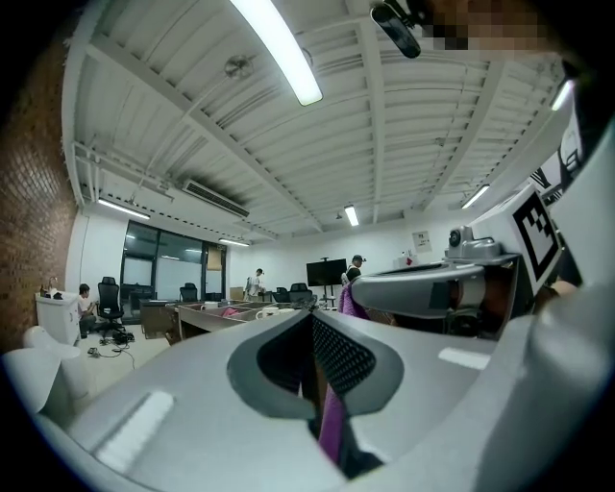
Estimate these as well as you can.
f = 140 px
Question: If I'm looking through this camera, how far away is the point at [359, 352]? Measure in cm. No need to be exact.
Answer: 6 centimeters

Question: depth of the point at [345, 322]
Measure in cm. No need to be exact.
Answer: 9 centimeters

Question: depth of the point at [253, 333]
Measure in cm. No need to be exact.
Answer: 7 centimeters

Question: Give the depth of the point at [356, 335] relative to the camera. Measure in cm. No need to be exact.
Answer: 7 centimeters

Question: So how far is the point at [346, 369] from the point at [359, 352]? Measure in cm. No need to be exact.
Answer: 2 centimeters

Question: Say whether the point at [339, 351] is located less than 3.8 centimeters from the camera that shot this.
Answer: No

